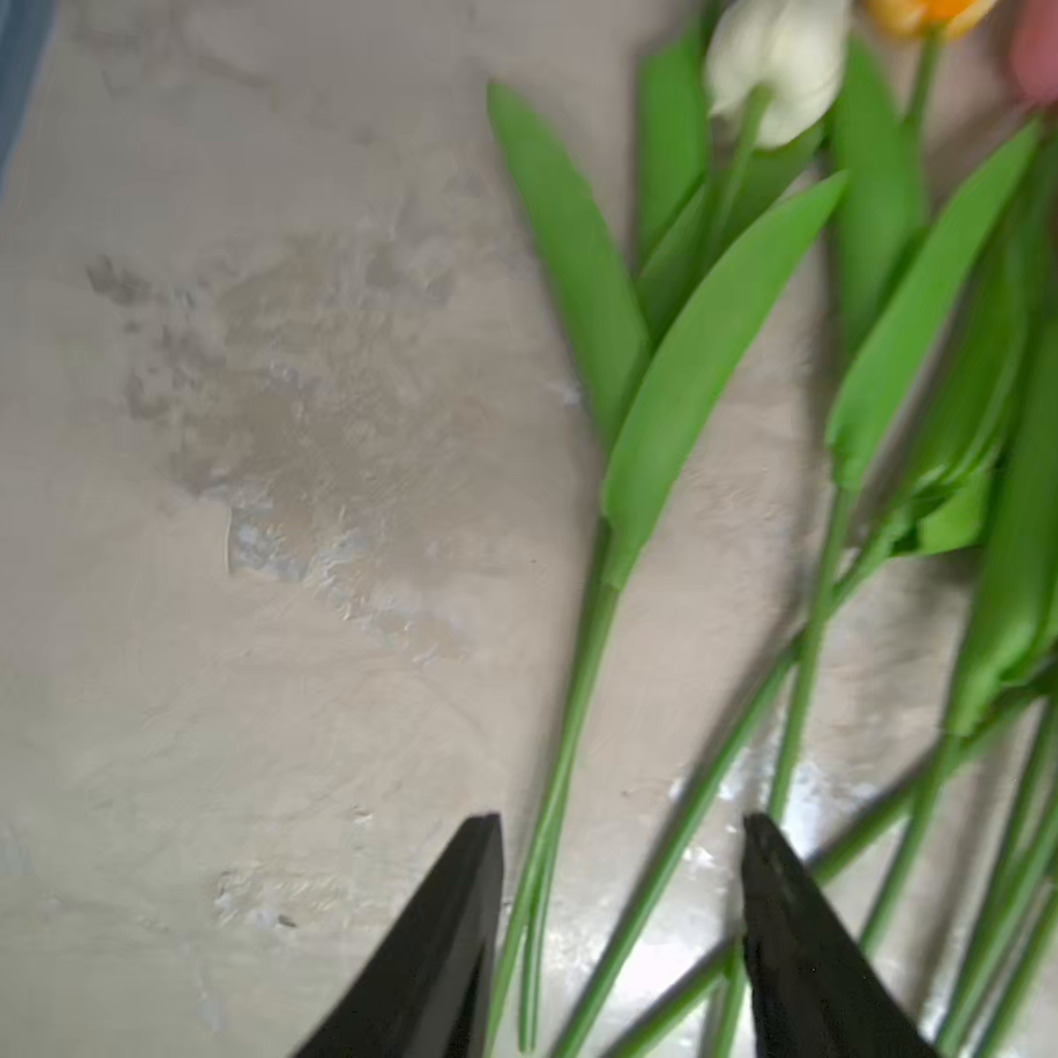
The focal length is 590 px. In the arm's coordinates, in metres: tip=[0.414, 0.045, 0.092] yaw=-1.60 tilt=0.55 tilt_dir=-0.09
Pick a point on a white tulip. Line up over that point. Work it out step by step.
White tulip: at (781, 41)
Spot straight below the gripper: (599, 731)
Gap right in the image ≈ 0.042 m
Gap up in the image ≈ 0.158 m
Image right, in the arm's axes = (cos(yaw), sin(yaw)) = (cos(-1.60), sin(-1.60)) = (-0.029, -1.000)
Image up, in the arm's axes = (-sin(yaw), cos(yaw)) = (1.000, -0.029)
Move = gap right × image right + gap up × image up = 0.042 × (-0.029, -1.000) + 0.158 × (1.000, -0.029) = (0.157, -0.047) m
Goal = tip + move = (0.414, 0.045) + (0.157, -0.047) = (0.571, -0.002) m
Distance to move = √(0.157² + (-0.047)²) = 0.164 m
Lined up already (within 0.02 m)? 0.164 ≥ 0.02, so no
